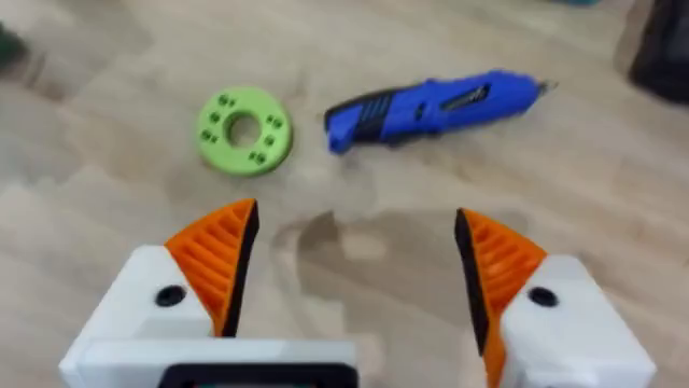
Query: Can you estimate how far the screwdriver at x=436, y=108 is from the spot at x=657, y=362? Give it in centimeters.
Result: Approximately 32.4 cm.
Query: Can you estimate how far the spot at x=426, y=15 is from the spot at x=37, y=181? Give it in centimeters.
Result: Approximately 43.1 cm.
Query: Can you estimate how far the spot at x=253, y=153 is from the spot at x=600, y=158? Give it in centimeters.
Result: Approximately 34.5 cm.
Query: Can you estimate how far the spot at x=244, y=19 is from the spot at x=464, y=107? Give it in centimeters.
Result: Approximately 24.3 cm.
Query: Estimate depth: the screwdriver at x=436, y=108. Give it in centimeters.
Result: The camera is 35.7 cm from the screwdriver at x=436, y=108.
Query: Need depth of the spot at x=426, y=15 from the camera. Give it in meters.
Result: Around 0.413 m.
